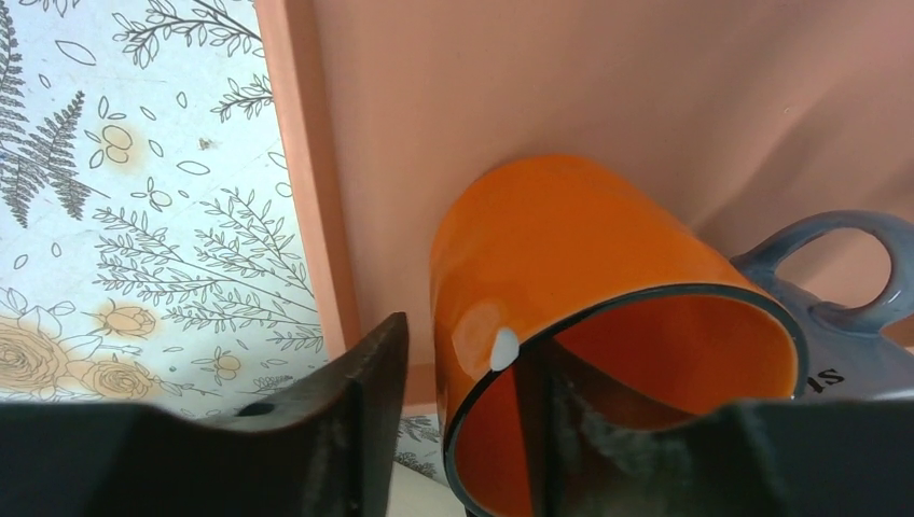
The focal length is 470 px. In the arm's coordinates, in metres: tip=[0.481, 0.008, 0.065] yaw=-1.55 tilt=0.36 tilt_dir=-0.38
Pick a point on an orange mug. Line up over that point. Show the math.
Orange mug: pixel (566, 261)
Where the gripper would land: (444, 257)
Error right in the picture ≈ 0.020 m
Error up in the picture ≈ 0.041 m
Picture right, in the arm's axes = (cos(yaw), sin(yaw)) = (cos(-1.55), sin(-1.55)) = (0.021, -1.000)
Picture up, in the arm's axes = (-sin(yaw), cos(yaw)) = (1.000, 0.021)
Move = error right · picture right + error up · picture up = 0.020 · (0.021, -1.000) + 0.041 · (1.000, 0.021) = (0.041, -0.019) m
Goal = tip + move = (0.481, 0.008) + (0.041, -0.019) = (0.522, -0.011) m
Distance to move = √(0.041² + (-0.019)²) = 0.045 m
Lined up before moving (within 0.02 m)? 0.045 ≥ 0.02, so no
